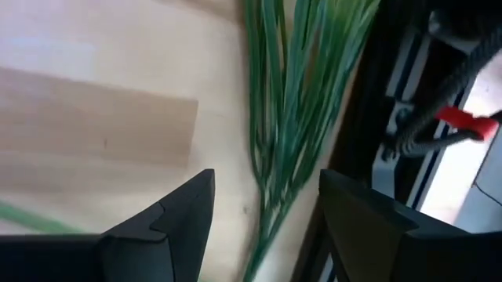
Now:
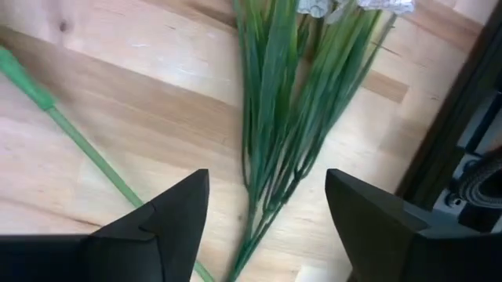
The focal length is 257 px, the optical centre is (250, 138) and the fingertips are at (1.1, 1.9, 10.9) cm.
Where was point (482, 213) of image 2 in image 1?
[410, 161]
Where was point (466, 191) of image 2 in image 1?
[402, 144]
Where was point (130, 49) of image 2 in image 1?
out of view
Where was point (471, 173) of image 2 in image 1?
[406, 127]
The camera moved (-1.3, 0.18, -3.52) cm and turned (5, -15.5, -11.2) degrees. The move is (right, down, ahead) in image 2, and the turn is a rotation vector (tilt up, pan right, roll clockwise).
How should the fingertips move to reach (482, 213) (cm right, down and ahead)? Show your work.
Same point in image 1: (410, 161)
Lens distortion: small
With the camera's turn undone = (410, 161) rotated by (-5, 15.5, 11.2) degrees = (521, 240)
Disparity in x = 521 - 482 = 39 px
Pixels from centre = 521 - 250 = 271 px
Depth = (focal length * move right - pixels from centre * move ahead) / disparity = (257 * (-1.3) - 271 * (-3.52)) / 39 = (-334.1 - (-953.92)) / 39 = 619.82 / 39 = 15.9 cm
Right of the camera: about 14.6 cm
Down from the camera: about 4.7 cm
Offset = (right, down, depth) - fingertips = (14.6, 4.7, 15.9) - (1.1, 1.9, 10.9) = (13.5, 2.8, 5.0) cm
Would the fingertips close on that exact spot? no
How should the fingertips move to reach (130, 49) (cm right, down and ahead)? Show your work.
Same point in image 1: out of view, so can't triangulate
Estimated depth: about 12.8 cm
Right of the camera = (x - centre x) * depth / focal length = (130 - 250) * 12.8 / 257 = -6.0 cm
Down from the camera = (y - centre y) * depth / focal length = (49 - 138) * 12.8 / 257 = -4.4 cm
Offset = (right, down, depth) - fingertips = (-6.0, -4.4, 12.8) - (1.1, 1.9, 10.9) = (-7.1, -6.3, 1.9) cm
Would the fingertips close on that exact spot? no
